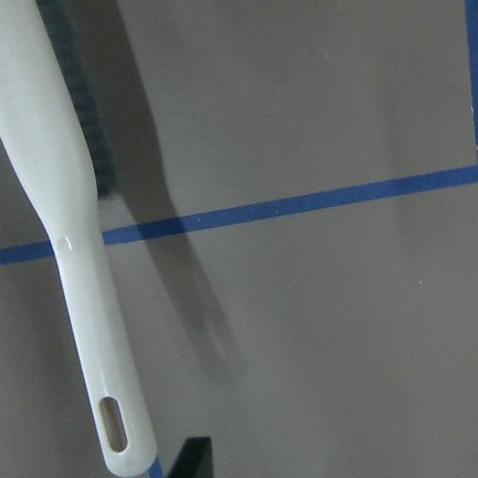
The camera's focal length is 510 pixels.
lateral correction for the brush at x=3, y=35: Left by 152mm
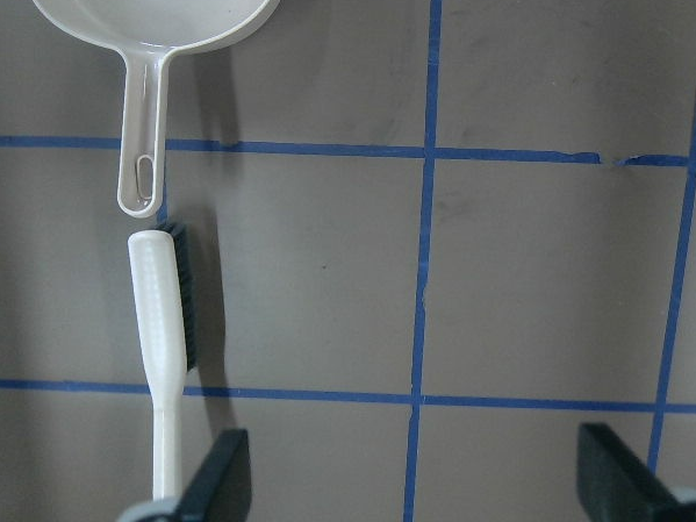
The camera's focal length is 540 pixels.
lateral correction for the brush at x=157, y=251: Left by 193mm
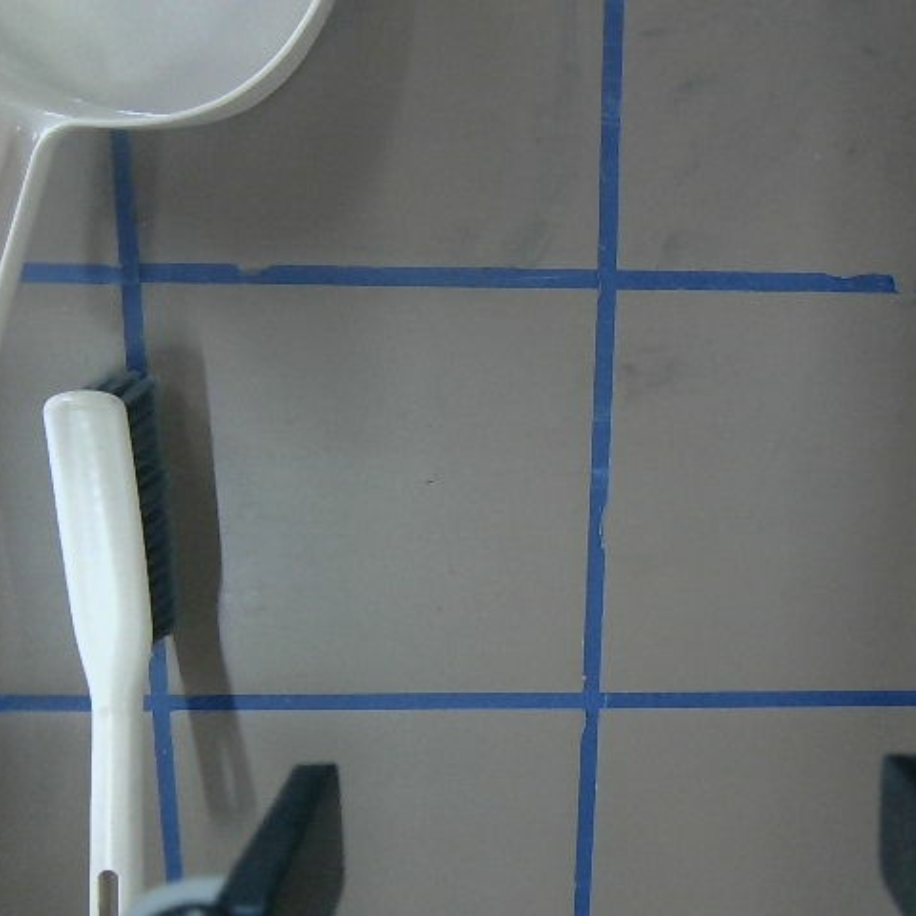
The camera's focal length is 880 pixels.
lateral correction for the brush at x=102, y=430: Left by 218mm
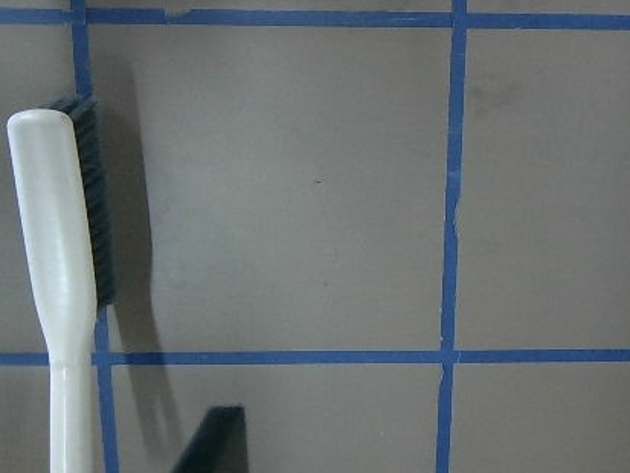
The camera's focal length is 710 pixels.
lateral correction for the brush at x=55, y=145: Left by 218mm
